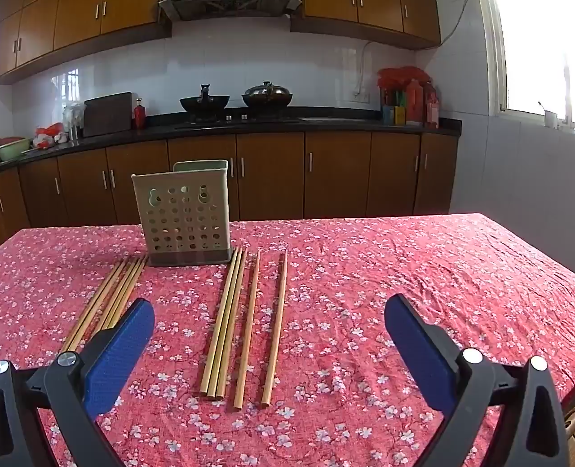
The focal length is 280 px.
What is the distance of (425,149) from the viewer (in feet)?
5.418

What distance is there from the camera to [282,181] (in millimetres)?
1579

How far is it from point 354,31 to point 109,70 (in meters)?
1.884

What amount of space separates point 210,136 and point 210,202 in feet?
3.846

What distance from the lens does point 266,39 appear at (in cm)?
168.7

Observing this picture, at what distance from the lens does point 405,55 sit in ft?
6.208

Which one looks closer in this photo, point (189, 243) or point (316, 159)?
point (189, 243)

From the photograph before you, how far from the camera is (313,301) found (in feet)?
1.105

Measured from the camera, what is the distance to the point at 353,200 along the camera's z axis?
171.3 centimetres

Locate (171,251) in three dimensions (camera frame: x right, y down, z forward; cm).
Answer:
(-17.2, 2.8, 38.9)

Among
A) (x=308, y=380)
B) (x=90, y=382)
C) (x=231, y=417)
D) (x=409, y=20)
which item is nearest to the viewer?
(x=90, y=382)

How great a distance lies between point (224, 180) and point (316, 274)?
182 millimetres

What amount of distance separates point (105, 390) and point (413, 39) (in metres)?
2.380

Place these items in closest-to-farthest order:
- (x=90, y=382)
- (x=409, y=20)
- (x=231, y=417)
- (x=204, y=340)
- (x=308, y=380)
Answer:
(x=90, y=382)
(x=231, y=417)
(x=308, y=380)
(x=204, y=340)
(x=409, y=20)

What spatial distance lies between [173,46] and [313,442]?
7.366 ft

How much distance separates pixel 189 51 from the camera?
1618mm

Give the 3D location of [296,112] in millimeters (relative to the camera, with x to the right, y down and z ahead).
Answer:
(75, -913, 1963)

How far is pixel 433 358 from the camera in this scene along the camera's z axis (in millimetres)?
70

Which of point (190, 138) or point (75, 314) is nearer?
point (75, 314)

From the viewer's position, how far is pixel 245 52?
1703 millimetres

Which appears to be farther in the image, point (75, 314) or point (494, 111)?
point (494, 111)

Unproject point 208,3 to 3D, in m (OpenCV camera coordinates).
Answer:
(-0.478, -1.454, 1.253)

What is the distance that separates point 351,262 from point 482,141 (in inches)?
67.66
